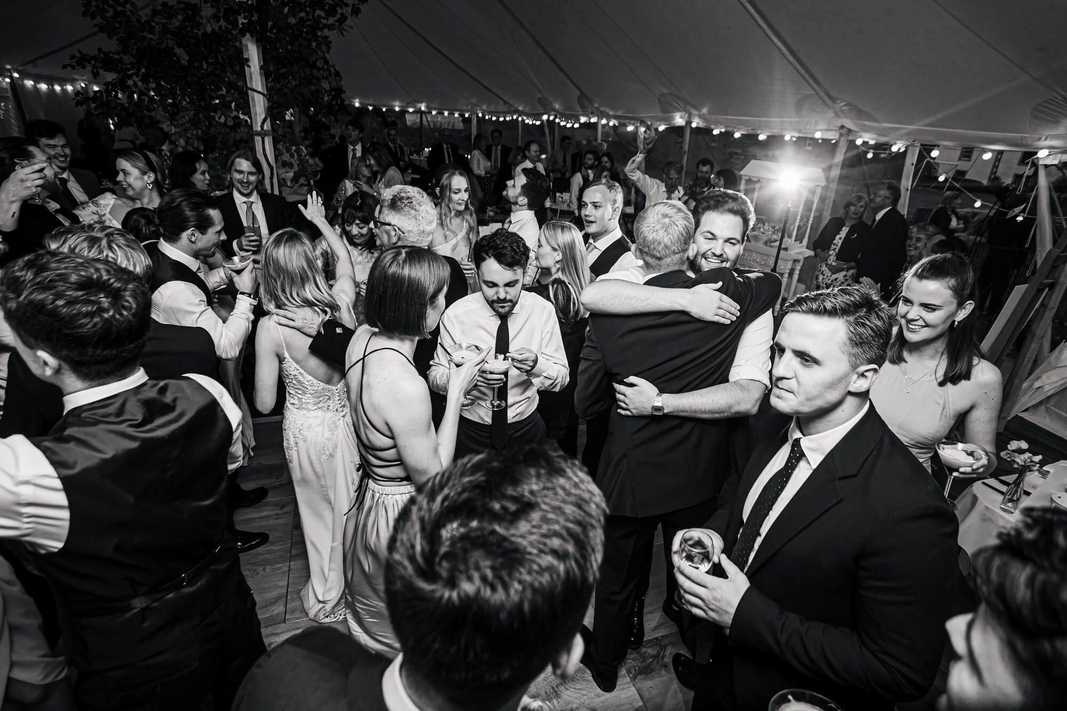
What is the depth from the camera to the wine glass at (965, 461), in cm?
200.2
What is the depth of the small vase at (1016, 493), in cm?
230.9
